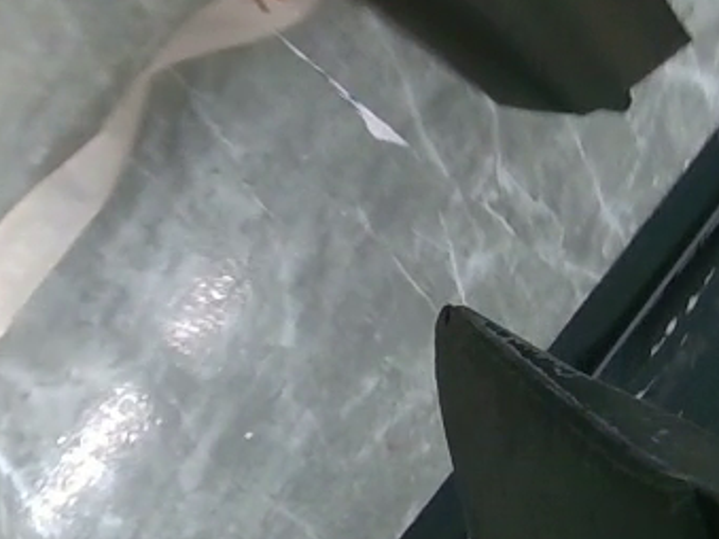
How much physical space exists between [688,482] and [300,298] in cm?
24.3

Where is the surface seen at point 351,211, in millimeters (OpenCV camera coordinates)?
(-4, -22, 315)

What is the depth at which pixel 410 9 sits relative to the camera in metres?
0.27

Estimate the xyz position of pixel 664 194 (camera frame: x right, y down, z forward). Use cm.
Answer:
(12.3, -3.1, 35.9)

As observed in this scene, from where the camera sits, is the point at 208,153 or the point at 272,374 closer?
the point at 208,153

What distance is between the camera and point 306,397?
325 mm

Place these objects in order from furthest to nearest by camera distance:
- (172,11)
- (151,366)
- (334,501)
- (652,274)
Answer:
(652,274), (334,501), (151,366), (172,11)

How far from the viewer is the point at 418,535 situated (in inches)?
14.05

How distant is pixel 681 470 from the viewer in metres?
0.09

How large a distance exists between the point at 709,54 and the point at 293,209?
0.18 m

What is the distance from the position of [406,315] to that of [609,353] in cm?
9.6

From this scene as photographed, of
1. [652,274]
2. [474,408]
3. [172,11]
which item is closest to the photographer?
[474,408]

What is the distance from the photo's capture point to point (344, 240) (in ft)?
1.04

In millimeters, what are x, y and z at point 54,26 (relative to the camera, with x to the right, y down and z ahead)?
(-103, -82, 266)

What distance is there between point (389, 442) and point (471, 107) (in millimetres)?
135

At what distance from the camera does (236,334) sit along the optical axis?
1.019 feet

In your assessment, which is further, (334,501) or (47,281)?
(334,501)

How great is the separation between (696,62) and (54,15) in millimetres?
252

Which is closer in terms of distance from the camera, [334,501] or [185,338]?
[185,338]

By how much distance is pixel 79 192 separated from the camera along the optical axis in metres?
0.28

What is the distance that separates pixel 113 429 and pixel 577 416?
237 mm

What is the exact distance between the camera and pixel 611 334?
0.37 metres

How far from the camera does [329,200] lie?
1.023ft
